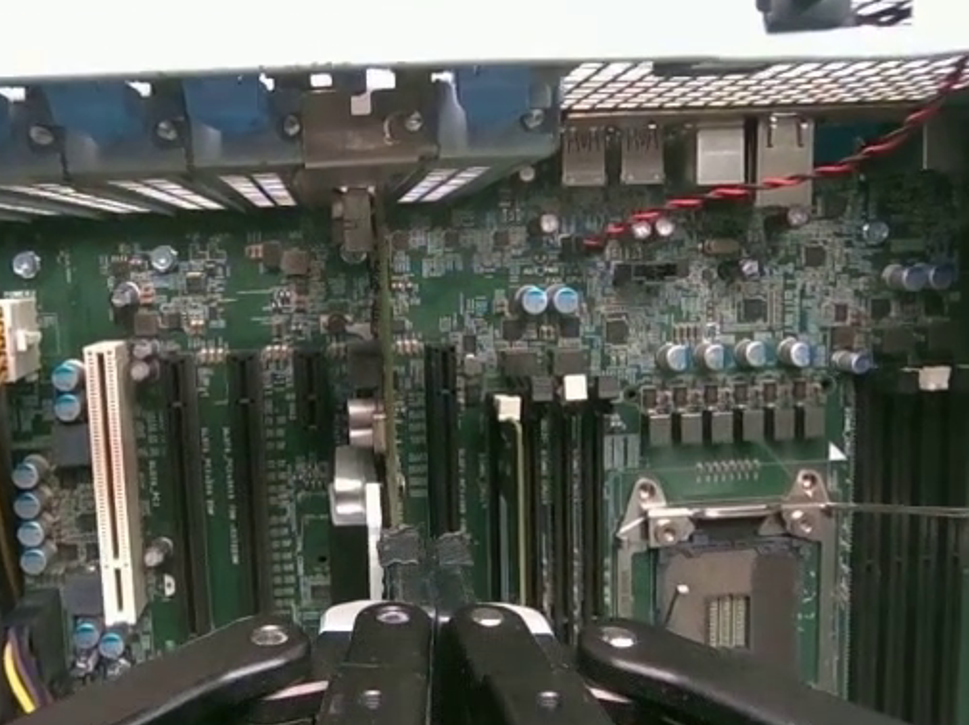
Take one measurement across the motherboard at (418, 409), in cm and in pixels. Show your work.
Physical span ≈ 27.5 cm
Edges: (10, 404), (854, 415)
Apparent span = √((854 - 10)² + (415 - 404)²) = 844 px
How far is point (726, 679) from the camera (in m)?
0.090
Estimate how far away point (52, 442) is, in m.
0.232
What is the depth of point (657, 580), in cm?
25.0
